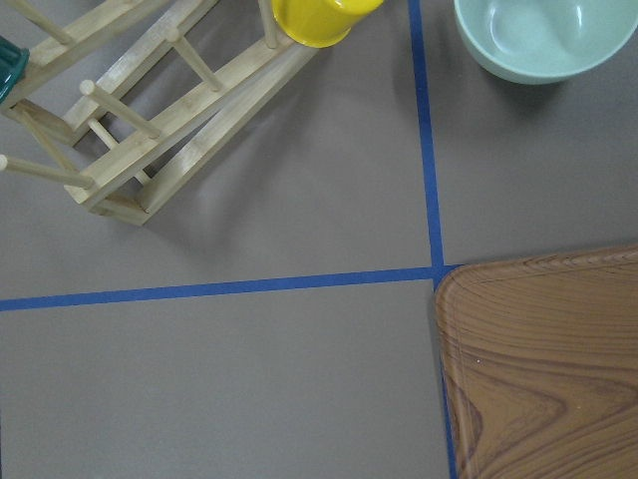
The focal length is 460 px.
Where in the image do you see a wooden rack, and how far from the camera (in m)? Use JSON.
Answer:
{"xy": [150, 129], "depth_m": 0.318}

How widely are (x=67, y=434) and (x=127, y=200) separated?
0.217 meters

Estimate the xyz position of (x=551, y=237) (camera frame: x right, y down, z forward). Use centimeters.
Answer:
(18.7, -0.4, 37.3)

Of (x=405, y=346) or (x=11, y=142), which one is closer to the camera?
(x=405, y=346)

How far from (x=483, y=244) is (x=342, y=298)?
124 mm

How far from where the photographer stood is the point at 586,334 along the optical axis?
0.352m

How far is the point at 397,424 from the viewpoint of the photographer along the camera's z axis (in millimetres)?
377

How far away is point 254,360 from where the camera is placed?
39.3 cm

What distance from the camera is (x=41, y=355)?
415mm

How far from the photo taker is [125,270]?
41.1 cm

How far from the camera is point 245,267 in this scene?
0.400 metres

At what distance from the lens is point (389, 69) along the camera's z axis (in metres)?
0.397

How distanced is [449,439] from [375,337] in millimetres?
99

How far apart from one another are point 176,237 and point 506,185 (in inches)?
11.16

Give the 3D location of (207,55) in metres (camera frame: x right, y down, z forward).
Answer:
(-0.100, -0.168, 0.417)

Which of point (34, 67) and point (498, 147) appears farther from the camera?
point (498, 147)

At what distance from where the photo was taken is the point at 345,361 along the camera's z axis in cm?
38.5

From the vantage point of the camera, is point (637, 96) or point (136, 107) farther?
point (136, 107)
